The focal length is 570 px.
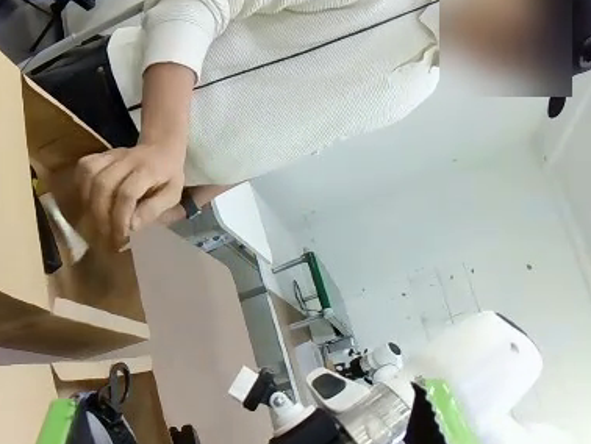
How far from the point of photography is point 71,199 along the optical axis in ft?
2.053

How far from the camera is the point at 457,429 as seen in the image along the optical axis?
4.51 inches

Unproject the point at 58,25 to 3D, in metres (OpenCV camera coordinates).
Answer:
(-1.074, -0.933, 2.376)

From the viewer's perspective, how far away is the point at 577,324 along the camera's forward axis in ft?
10.810

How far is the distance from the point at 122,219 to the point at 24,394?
0.773 feet

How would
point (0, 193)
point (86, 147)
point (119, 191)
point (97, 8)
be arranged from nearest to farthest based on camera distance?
point (0, 193), point (119, 191), point (86, 147), point (97, 8)

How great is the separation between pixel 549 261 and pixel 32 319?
11.791ft

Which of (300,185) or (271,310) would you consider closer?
(271,310)

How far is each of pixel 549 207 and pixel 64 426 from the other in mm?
3908

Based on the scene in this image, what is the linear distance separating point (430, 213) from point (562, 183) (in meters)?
0.942

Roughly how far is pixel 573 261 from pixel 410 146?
131.6cm

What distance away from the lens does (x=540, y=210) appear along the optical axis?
359.5cm

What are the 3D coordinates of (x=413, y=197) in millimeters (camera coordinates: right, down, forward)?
(808, -169, 3824)

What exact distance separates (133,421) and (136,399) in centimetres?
2.5

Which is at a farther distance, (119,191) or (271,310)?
(271,310)

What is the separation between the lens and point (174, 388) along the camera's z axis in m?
0.766

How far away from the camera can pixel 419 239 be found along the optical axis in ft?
12.225

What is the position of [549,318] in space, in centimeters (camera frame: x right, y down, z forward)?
(163.9, 58.5, 336.0)

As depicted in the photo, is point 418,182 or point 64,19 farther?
point 418,182

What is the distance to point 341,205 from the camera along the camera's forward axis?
12.874ft

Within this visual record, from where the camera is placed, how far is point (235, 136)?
0.896 metres

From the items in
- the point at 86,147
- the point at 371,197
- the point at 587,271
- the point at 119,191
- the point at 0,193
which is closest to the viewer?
the point at 0,193

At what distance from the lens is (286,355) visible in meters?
2.301
